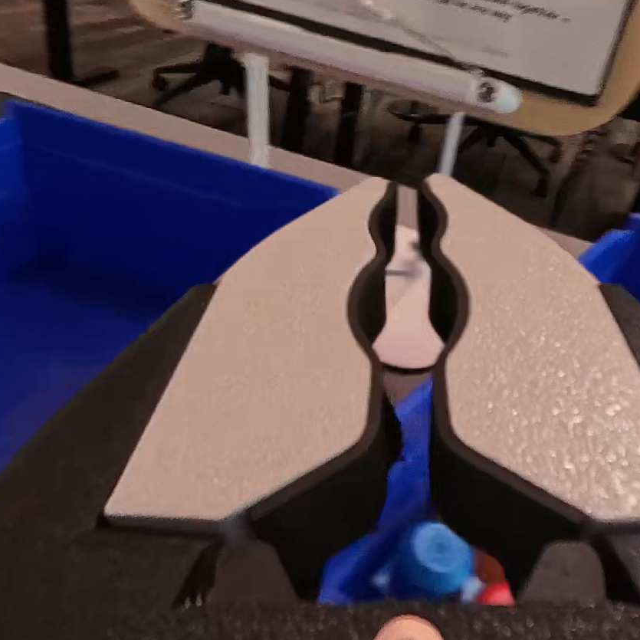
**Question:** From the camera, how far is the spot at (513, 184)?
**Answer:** Estimated at 229.7 centimetres.

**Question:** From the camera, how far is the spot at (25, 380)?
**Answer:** Estimated at 35.5 centimetres.

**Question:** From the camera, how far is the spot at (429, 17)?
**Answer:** Estimated at 32.1 centimetres.

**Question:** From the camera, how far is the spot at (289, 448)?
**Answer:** Estimated at 7.5 centimetres.

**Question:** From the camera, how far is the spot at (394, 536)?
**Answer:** Estimated at 23.5 centimetres.

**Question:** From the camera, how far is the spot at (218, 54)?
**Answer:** Estimated at 234.6 centimetres.

